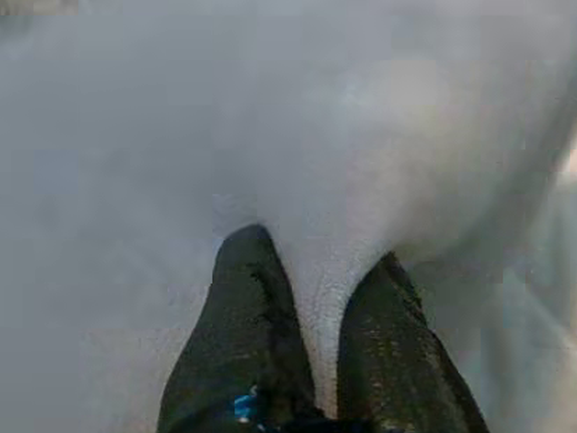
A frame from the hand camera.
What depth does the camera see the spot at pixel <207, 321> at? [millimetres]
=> Roughly 69 mm from the viewpoint.
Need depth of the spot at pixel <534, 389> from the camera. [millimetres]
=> I'd say 291 mm.
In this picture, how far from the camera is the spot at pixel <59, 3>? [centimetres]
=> About 45.5 cm from the camera.
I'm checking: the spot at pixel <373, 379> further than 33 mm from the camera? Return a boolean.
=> true
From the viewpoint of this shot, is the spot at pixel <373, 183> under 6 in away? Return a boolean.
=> true
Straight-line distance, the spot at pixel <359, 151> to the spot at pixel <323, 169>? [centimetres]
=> About 0.6 cm.
